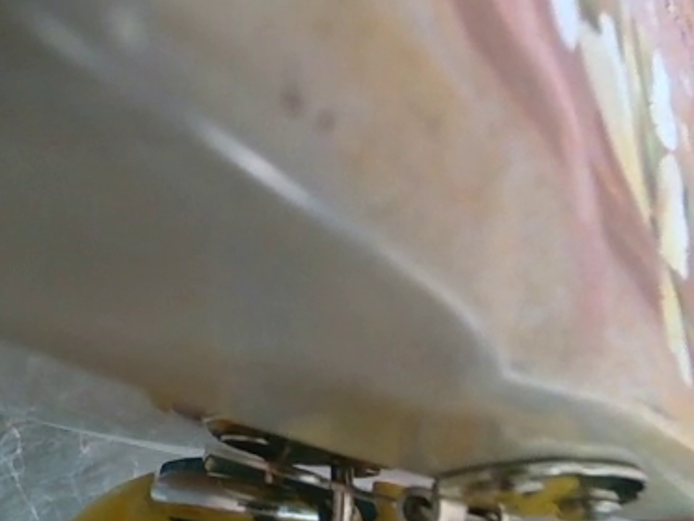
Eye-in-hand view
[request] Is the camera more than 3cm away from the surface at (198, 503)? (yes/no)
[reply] yes
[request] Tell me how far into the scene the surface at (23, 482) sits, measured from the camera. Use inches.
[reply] 7.4in
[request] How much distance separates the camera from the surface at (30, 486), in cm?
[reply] 18.9cm
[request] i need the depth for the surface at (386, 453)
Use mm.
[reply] 71mm
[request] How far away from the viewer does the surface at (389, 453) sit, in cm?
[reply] 7.1cm
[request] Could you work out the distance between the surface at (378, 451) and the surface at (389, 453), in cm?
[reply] 0.1cm
